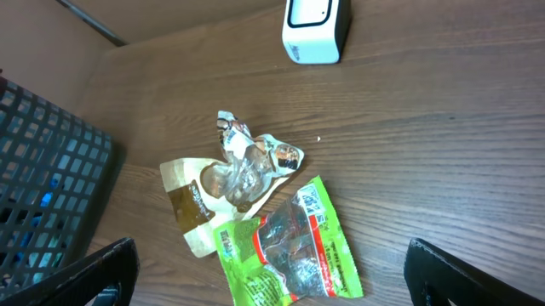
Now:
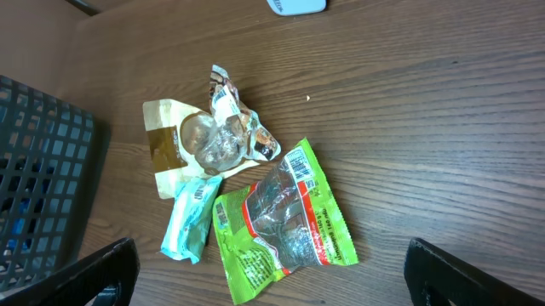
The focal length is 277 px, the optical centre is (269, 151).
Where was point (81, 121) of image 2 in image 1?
[100, 142]
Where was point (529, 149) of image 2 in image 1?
[517, 200]
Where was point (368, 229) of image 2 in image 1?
[370, 266]
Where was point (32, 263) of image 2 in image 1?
[33, 278]
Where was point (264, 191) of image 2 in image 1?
[277, 222]
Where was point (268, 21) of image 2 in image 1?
[285, 67]
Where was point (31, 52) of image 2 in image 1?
[58, 74]
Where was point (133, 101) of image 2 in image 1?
[151, 127]
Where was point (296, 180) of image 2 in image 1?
[308, 214]
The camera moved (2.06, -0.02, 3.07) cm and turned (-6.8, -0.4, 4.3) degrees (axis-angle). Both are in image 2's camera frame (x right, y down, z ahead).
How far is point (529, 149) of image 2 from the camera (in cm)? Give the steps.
Match in image 1: (517, 200)
Lens distortion: small
Corrected for the turn = (517, 200) rotated by (6.8, 0.4, -4.3) degrees = (520, 148)
Disparity in x = 520 - 529 = -9 px, too small to triangulate
Depth by eye ≈ 24.6 cm
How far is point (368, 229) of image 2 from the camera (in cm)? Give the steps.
Match in image 1: (370, 266)
Lens distortion: small
Corrected for the turn = (370, 266) rotated by (6.8, 0.4, -4.3) degrees = (375, 222)
Disparity in x = 375 - 368 = 7 px, too small to triangulate
Depth by eye ≈ 30.0 cm
